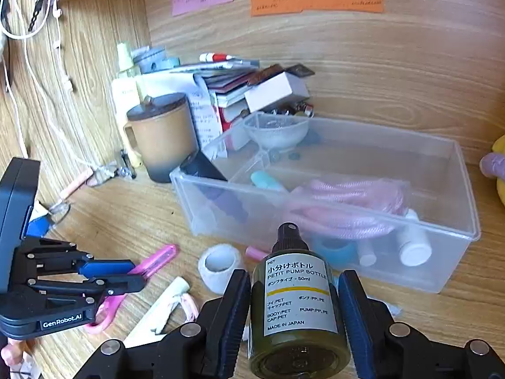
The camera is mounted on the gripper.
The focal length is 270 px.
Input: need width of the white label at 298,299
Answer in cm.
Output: 2.5 cm
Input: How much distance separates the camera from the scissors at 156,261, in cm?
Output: 24.3 cm
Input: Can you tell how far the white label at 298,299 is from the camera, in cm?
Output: 9.8 cm
